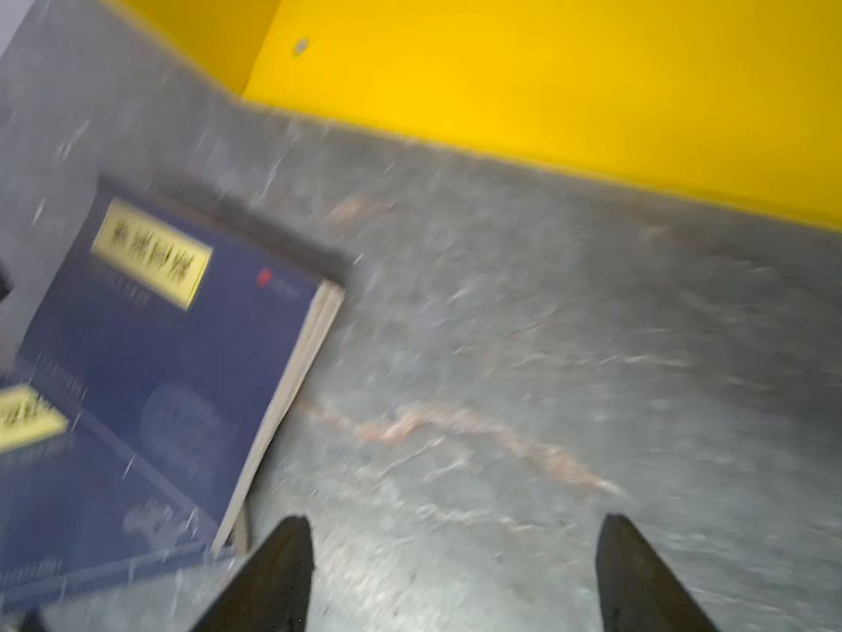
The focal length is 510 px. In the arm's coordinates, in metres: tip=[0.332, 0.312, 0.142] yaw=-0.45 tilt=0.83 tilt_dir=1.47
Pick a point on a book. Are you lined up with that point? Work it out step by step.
Book: pixel (115, 440)
Going straight down, the gripper lands at: (556, 477)
Offset right in the image ≈ -0.231 m
Offset up in the image ≈ 0.015 m
Image right, in the arm's axes = (cos(yaw), sin(yaw)) = (cos(-0.45), sin(-0.45)) = (0.900, -0.435)
Image up, in the arm's axes = (-sin(yaw), cos(yaw)) = (0.435, 0.900)
Move = offset right × image right + offset up × image up = -0.231 × (0.900, -0.435) + 0.015 × (0.435, 0.900) = (-0.201, 0.114) m
Target = tip + move = (0.332, 0.312) + (-0.201, 0.114) = (0.131, 0.426) m
Length of the move = √((-0.201)² + 0.114²) = 0.231 m
Lined up (within 0.02 m)? 0.231 ≥ 0.02, so no
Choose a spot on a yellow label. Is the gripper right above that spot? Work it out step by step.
Yellow label: pixel (136, 242)
Going straight down, the gripper lands at: (556, 477)
Offset right in the image ≈ -0.238 m
Offset up in the image ≈ 0.120 m
Image right, in the arm's axes = (cos(yaw), sin(yaw)) = (cos(-0.45), sin(-0.45)) = (0.900, -0.435)
Image up, in the arm's axes = (-sin(yaw), cos(yaw)) = (0.435, 0.900)
Move = offset right × image right + offset up × image up = -0.238 × (0.900, -0.435) + 0.120 × (0.435, 0.900) = (-0.162, 0.212) m
Target = tip + move = (0.332, 0.312) + (-0.162, 0.212) = (0.170, 0.524) m
Length of the move = √((-0.162)² + 0.212²) = 0.267 m
Lined up (within 0.02 m)? 0.267 ≥ 0.02, so no
